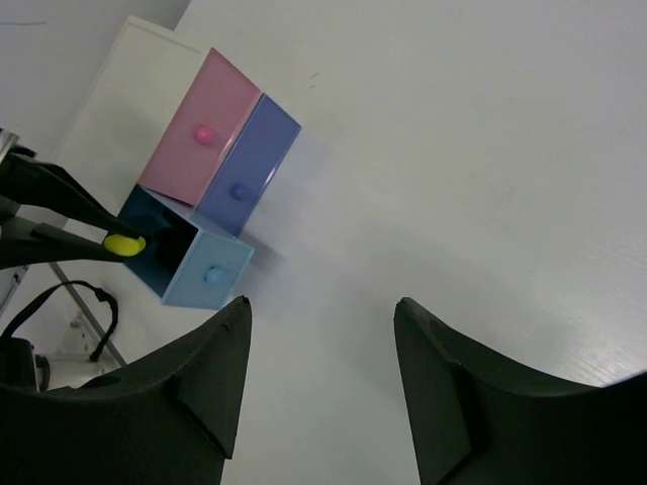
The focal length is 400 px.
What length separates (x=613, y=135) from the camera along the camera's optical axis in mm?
341

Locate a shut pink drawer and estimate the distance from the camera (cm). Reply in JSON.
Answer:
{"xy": [203, 132], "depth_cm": 40.7}

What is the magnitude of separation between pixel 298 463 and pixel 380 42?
1.601 feet

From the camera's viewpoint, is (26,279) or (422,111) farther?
(26,279)

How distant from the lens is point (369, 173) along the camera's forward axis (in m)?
0.447

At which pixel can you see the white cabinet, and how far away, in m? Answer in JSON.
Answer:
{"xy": [112, 101], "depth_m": 0.437}

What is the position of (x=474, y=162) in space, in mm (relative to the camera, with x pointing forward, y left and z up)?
(394, -143, 85)

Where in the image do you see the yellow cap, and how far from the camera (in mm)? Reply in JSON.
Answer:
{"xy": [124, 244], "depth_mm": 313}

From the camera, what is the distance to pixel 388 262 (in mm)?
413

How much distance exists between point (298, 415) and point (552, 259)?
0.294 m

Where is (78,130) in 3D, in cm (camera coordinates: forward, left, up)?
(45.8, 29.4, 13.6)

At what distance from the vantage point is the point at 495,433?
6.2 cm

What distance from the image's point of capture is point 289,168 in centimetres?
50.4

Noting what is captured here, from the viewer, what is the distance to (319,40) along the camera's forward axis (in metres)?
0.528

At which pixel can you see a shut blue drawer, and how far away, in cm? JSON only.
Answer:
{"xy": [248, 167], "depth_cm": 47.8}

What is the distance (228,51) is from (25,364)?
1.689 feet

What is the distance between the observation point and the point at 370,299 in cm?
41.3

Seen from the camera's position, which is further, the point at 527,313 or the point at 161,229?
the point at 161,229

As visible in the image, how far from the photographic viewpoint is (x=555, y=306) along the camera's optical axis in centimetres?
33.4

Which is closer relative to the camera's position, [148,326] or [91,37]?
[148,326]

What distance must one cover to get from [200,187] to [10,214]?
0.204m
